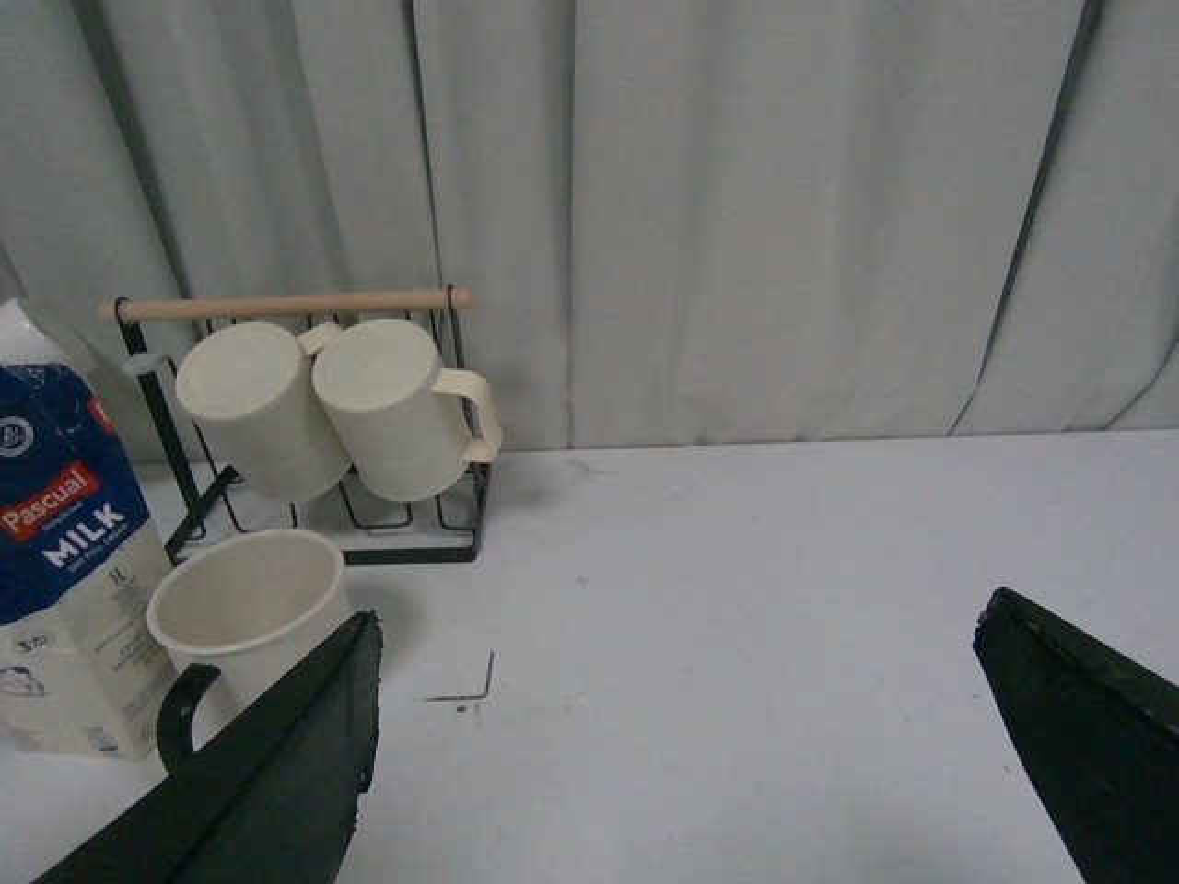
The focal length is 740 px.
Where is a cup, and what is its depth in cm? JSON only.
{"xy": [387, 391], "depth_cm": 42.5}
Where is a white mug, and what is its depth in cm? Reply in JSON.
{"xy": [255, 599], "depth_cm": 41.5}
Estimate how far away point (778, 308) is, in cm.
55.8
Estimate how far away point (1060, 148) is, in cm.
48.8
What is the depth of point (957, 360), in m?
0.592
